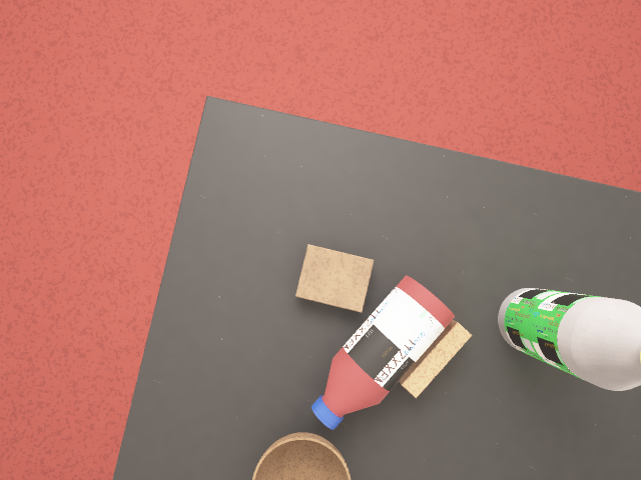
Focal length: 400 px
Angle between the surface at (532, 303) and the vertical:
0 deg
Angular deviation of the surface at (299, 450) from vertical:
90 deg
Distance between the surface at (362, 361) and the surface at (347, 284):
8cm
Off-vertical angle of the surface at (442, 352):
90 deg
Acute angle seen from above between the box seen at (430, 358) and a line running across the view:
47 deg
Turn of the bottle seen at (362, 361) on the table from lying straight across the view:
48 deg
